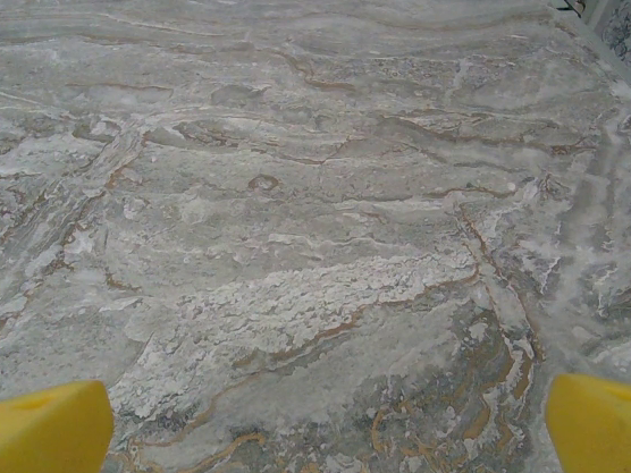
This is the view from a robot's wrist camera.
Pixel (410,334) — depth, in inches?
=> 6.7 in
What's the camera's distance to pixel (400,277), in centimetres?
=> 18.7 cm
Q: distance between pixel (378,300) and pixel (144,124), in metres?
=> 0.167 m
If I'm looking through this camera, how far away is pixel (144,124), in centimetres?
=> 25.1 cm
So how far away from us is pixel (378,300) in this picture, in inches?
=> 7.1 in
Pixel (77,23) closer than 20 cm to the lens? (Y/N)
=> N
